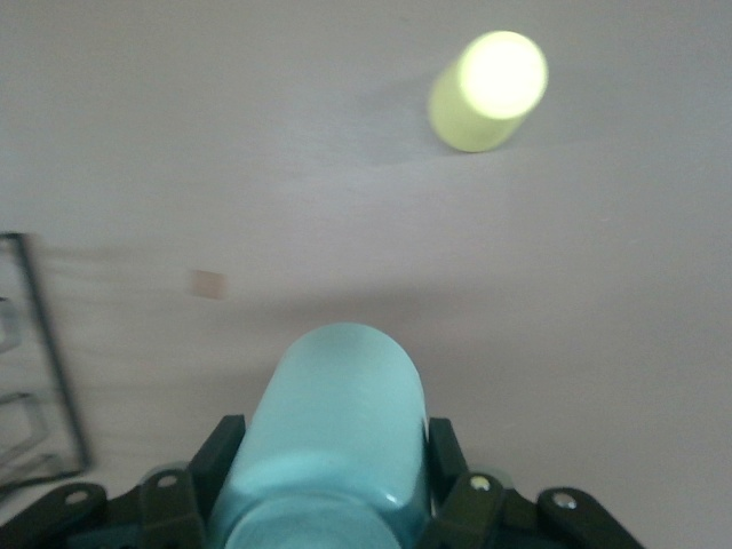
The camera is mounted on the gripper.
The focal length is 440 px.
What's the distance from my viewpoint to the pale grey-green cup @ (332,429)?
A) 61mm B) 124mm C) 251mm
B
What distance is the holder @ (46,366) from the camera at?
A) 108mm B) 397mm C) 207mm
B
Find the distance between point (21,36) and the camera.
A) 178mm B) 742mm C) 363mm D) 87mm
C
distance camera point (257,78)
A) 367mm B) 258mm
A
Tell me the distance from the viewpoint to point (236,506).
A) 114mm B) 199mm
A
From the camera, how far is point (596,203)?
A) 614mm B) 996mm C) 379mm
C
